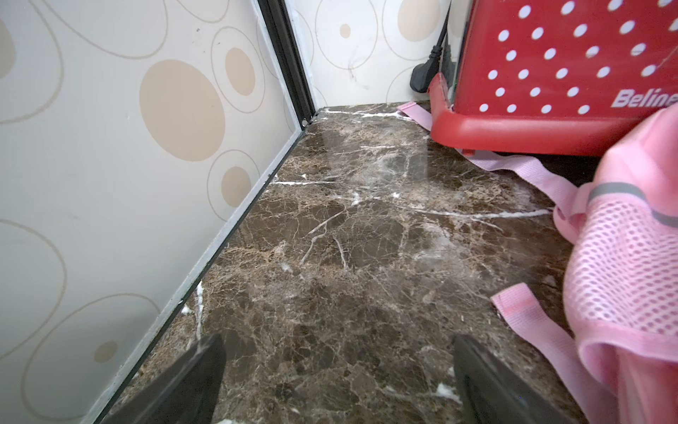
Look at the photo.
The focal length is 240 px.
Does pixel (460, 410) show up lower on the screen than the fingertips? Yes.
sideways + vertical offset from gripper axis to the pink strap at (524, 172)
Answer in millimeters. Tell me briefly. The gripper should go 164 mm right and 23 mm up.
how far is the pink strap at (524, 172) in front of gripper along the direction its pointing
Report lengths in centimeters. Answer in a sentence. The approach depth from the fingertips to the pink strap at (524, 172) is about 13.6 cm.
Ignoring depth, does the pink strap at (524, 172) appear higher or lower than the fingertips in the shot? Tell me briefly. The pink strap at (524, 172) is higher in the shot.
